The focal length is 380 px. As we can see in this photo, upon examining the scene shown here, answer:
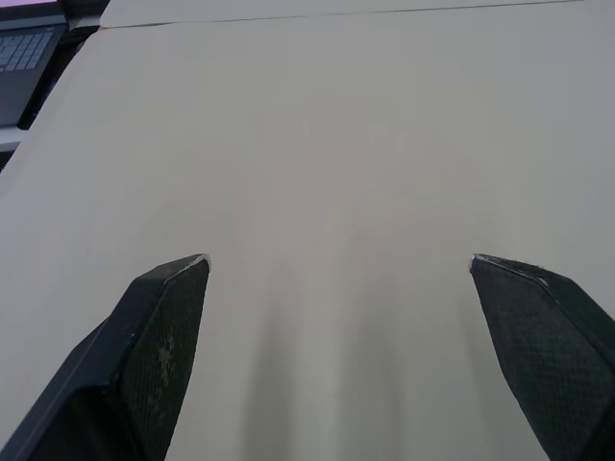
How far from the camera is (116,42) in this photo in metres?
0.278

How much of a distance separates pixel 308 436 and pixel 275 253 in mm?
70

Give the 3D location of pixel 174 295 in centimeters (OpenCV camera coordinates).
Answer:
(-2.6, 1.4, 7.5)

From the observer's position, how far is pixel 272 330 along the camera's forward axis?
0.469 feet

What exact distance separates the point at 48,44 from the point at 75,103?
47.3cm

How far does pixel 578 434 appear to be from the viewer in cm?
6.2

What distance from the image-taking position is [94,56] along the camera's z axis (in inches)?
10.62

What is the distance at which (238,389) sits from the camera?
0.131 meters

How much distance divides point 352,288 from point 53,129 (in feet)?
0.666

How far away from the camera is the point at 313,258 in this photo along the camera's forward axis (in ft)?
0.521

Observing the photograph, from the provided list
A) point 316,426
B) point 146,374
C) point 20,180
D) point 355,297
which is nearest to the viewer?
point 146,374

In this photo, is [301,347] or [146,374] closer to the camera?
[146,374]

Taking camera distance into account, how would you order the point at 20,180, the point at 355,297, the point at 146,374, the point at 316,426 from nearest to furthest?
the point at 146,374
the point at 316,426
the point at 355,297
the point at 20,180

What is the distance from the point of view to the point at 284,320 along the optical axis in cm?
14.5

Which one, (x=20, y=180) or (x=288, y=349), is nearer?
(x=288, y=349)

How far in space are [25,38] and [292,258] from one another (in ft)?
2.262

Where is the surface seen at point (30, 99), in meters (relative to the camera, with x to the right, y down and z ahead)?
(-0.375, -0.170, 0.514)

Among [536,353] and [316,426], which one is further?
[316,426]

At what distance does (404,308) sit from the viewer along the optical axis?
0.143m

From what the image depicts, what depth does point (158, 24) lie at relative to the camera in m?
0.289

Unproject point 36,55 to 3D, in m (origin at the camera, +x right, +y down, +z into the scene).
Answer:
(-0.406, -0.255, 0.571)

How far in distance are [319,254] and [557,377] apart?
102 millimetres

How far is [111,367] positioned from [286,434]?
0.085 meters
